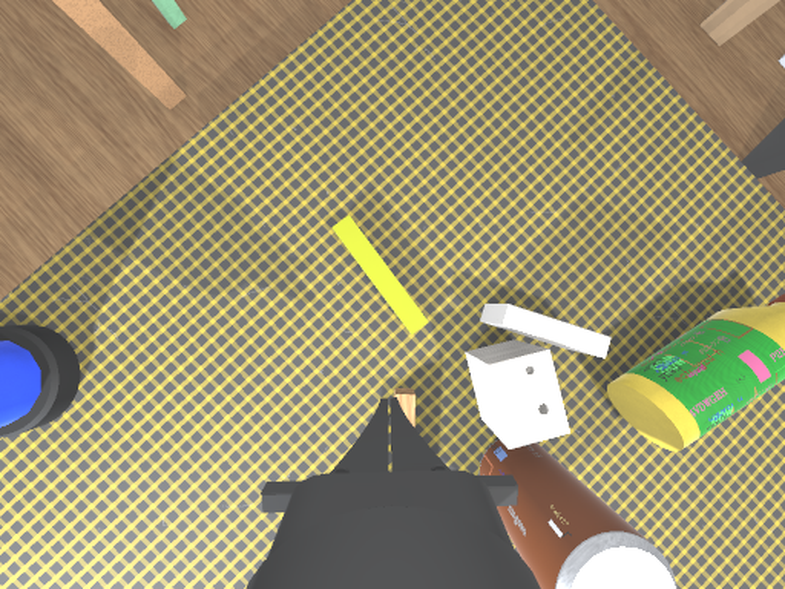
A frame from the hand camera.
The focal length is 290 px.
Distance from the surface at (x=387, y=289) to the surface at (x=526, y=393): 13.5 cm
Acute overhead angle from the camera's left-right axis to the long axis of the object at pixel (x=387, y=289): 53°
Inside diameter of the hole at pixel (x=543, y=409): 0.8 cm
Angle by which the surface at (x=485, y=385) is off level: 90°
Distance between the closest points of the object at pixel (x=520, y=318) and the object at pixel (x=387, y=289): 5.0 cm
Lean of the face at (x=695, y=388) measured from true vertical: 60°
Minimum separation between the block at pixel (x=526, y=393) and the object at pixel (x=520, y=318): 0.7 cm
